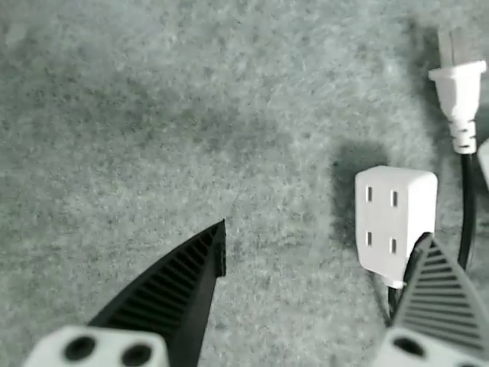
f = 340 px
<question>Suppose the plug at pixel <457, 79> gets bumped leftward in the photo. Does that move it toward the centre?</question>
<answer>yes</answer>
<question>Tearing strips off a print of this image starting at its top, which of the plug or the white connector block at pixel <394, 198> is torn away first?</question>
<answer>the plug</answer>
